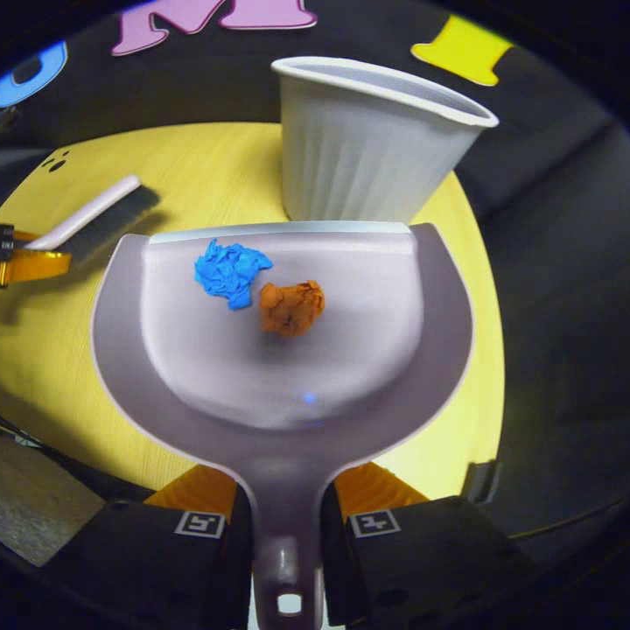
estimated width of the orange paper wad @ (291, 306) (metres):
0.038
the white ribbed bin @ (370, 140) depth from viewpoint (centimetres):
17.5
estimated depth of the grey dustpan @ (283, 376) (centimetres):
15.9
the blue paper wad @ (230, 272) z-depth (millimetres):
171
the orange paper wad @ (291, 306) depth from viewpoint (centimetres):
16.5
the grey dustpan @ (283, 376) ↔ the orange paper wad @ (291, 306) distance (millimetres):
47
